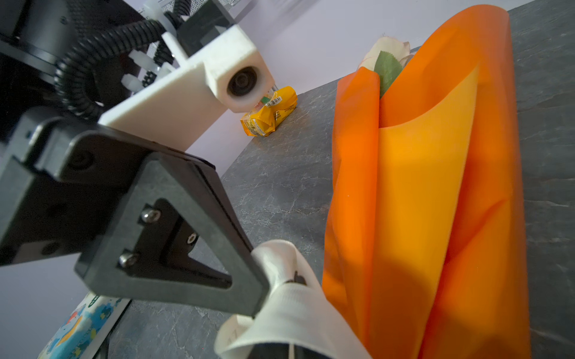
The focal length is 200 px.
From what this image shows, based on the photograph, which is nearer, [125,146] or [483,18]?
[125,146]

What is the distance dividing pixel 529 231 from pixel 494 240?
0.052 metres

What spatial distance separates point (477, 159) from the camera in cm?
12.7

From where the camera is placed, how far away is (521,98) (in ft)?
0.648

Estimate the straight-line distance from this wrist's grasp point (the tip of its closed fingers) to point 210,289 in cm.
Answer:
3.5

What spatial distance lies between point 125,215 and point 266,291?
7.1cm

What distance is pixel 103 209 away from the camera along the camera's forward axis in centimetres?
9.8

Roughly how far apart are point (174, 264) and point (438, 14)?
51.7 centimetres

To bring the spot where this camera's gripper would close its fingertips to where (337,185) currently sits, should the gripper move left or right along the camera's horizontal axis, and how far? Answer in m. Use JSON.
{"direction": "right", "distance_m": 0.039}

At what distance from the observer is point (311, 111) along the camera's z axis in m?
0.498

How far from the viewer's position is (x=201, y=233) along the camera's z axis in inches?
3.59

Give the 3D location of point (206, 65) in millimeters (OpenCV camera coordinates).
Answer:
(-40, -48, 97)

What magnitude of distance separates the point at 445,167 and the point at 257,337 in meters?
0.134

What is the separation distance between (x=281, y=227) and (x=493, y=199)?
0.221 metres

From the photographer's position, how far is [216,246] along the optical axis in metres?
0.091

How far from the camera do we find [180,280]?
9.3 cm

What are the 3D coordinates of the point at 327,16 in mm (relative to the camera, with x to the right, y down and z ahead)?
(85, -344, 473)

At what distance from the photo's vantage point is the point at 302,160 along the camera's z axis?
0.373 metres

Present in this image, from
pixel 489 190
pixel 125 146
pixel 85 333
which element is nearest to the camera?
pixel 125 146

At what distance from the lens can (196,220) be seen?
0.091 m

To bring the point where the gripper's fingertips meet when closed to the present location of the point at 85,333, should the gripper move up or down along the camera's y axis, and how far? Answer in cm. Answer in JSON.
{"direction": "down", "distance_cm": 21.4}

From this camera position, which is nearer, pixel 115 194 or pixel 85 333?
pixel 115 194

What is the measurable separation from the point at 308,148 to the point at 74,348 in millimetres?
514

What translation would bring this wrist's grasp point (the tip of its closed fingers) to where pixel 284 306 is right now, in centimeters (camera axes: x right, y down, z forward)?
(-0.1, -0.6, -2.2)

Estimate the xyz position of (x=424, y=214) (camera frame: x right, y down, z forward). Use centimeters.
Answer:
(8.0, 2.3, 12.1)

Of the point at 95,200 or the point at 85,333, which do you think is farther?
the point at 85,333

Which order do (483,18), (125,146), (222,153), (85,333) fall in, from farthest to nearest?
(222,153) > (85,333) > (483,18) > (125,146)
